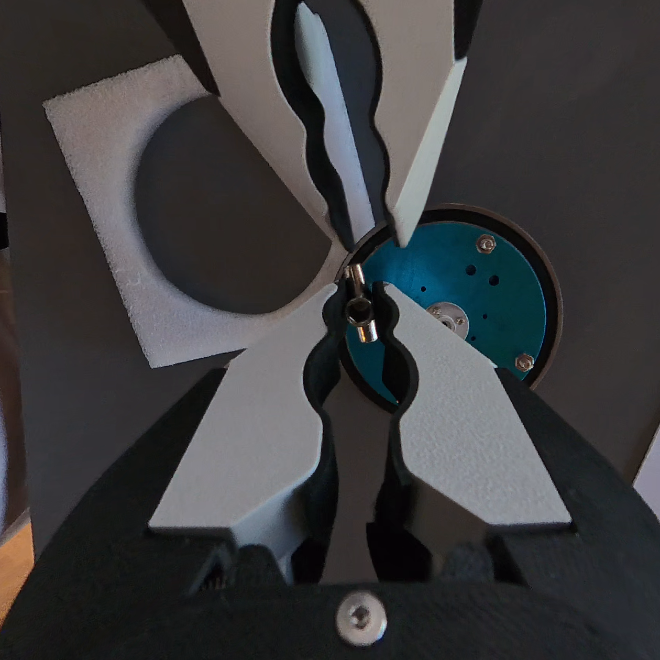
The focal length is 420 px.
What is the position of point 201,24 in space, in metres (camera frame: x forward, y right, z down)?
(0.108, -0.031, -0.077)

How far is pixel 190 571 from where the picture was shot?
6.1 centimetres

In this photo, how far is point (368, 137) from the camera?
0.178m

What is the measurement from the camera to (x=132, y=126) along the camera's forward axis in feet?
0.596

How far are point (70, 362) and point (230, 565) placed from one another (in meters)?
0.205

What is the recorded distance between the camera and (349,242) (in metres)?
0.152

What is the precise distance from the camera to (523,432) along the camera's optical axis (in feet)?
0.251

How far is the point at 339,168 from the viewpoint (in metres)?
0.178

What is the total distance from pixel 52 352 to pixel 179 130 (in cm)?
13.1

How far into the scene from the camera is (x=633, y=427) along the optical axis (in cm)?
18.9

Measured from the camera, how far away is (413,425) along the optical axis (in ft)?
0.264

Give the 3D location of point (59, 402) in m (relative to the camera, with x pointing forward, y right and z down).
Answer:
(0.238, -0.140, 0.037)

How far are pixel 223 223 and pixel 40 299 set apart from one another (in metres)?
0.103

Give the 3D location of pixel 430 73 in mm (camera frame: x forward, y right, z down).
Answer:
(102, 25, -64)

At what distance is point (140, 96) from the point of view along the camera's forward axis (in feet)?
0.582
